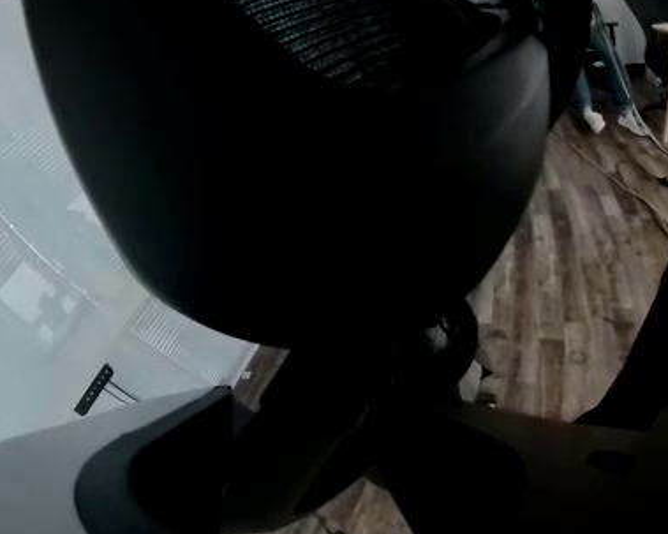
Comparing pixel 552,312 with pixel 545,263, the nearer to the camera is pixel 552,312.
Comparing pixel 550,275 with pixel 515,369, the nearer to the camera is pixel 515,369.
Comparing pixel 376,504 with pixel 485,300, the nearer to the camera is pixel 376,504.
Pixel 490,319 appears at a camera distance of forty-two inches.
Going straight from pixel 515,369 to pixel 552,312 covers twelve inches.
